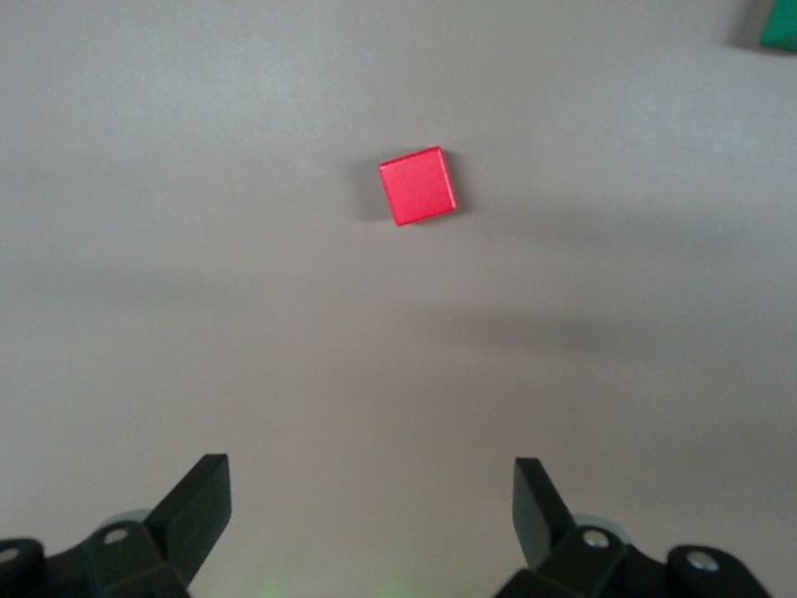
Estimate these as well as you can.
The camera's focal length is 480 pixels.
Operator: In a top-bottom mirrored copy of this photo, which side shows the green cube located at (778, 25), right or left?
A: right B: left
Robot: A
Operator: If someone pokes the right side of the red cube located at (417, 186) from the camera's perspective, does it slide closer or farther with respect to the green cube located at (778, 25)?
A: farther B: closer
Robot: A
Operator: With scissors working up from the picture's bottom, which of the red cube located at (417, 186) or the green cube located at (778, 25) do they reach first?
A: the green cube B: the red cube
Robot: B
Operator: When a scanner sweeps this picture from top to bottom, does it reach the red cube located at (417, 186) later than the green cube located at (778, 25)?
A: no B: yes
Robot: B
